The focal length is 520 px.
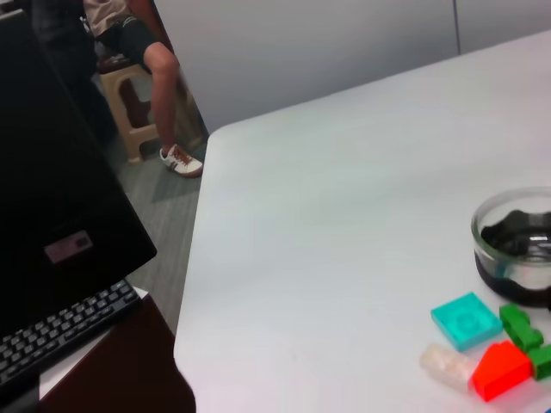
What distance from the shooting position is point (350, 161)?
1.773 ft

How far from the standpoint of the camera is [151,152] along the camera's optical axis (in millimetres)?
2407

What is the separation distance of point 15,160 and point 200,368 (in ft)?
1.03

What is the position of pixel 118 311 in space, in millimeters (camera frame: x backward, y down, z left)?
(-743, 145, 230)

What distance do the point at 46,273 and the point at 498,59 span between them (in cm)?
59.6

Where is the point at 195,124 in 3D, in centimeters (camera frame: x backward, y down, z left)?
(-227.1, -37.0, 37.0)

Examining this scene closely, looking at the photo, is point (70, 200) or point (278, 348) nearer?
point (278, 348)

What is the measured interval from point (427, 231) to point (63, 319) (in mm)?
561

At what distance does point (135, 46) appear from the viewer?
1913 millimetres

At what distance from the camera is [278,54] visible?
74.5 cm

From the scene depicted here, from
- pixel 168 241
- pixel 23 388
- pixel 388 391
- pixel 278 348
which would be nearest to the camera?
pixel 388 391

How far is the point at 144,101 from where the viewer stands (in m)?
2.47

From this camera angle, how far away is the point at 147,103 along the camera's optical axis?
96.77 inches

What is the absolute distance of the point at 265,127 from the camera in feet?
2.18

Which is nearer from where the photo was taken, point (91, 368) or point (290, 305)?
point (290, 305)

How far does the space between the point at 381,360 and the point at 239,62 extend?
53.8 cm

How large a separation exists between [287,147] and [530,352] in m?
0.37

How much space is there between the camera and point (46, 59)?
0.50 metres

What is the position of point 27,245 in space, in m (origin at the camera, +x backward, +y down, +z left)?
(-0.597, 0.041, 0.287)

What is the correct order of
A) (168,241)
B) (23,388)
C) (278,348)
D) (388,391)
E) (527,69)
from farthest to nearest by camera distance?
1. (168,241)
2. (23,388)
3. (527,69)
4. (278,348)
5. (388,391)

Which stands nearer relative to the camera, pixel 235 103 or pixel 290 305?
pixel 290 305

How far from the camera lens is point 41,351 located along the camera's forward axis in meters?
0.72

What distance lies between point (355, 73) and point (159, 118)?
4.723 ft
